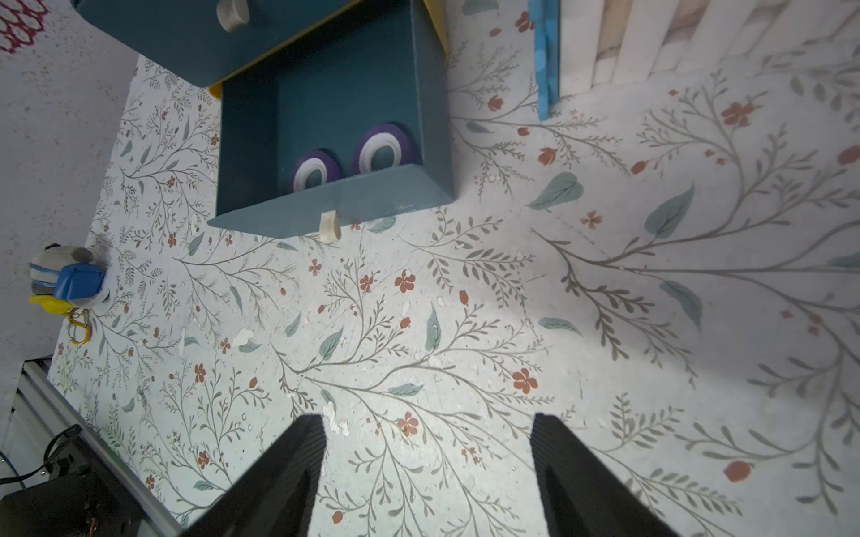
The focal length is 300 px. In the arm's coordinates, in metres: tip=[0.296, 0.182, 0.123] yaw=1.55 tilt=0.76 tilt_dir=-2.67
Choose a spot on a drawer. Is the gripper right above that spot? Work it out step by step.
Drawer: pixel (372, 195)
Spot straight below the gripper: (499, 378)
Gap right in the picture ≈ -0.071 m
Gap up in the picture ≈ 0.112 m
Picture right, in the arm's axes = (cos(yaw), sin(yaw)) = (cos(1.55), sin(1.55)) = (0.021, 1.000)
Picture up, in the arm's axes = (-sin(yaw), cos(yaw)) = (-1.000, 0.021)
Move = gap right × picture right + gap up × picture up = -0.071 × (0.021, 1.000) + 0.112 × (-1.000, 0.021) = (-0.113, -0.069) m
New position = tip + move = (0.296, 0.182) + (-0.113, -0.069) = (0.183, 0.113) m
Length of the move = √((-0.113)² + (-0.069)²) = 0.132 m
Lined up (within 0.02 m)? 0.132 ≥ 0.02, so no
